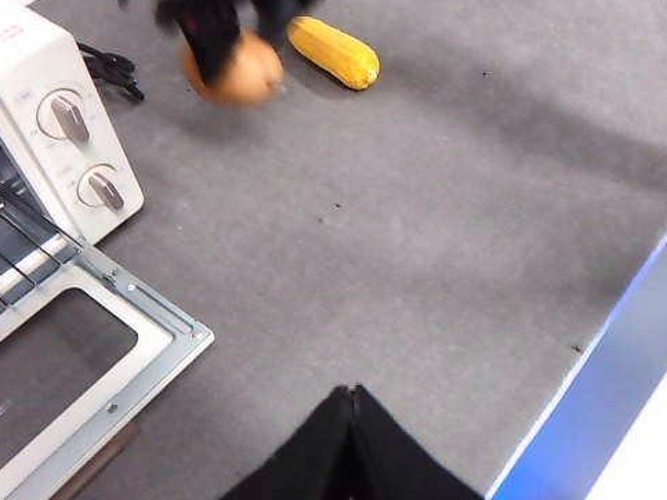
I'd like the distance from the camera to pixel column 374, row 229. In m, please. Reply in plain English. Pixel column 374, row 229 sits 0.579 m from the camera.
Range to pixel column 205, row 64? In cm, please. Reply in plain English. Pixel column 205, row 64 appears at a camera distance of 51.3 cm.
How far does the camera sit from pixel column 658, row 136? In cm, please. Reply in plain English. Looking through the camera, pixel column 658, row 136 is about 63.3 cm away.
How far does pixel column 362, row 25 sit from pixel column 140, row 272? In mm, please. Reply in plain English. Taking depth into account, pixel column 140, row 272 and pixel column 362, row 25 are 409 mm apart.
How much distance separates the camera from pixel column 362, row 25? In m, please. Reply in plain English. The depth of pixel column 362, row 25 is 0.764 m.
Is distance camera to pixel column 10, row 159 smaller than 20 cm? no
